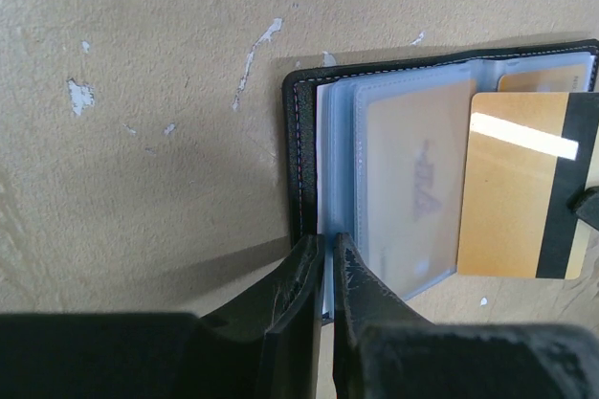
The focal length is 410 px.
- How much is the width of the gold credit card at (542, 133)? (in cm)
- Approx. 4.8 cm
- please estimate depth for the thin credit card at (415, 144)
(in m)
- Approx. 0.149 m
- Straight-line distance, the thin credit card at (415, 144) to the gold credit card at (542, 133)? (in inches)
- Approx. 2.1 in
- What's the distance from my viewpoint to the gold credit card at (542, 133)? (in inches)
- Approx. 6.3 in
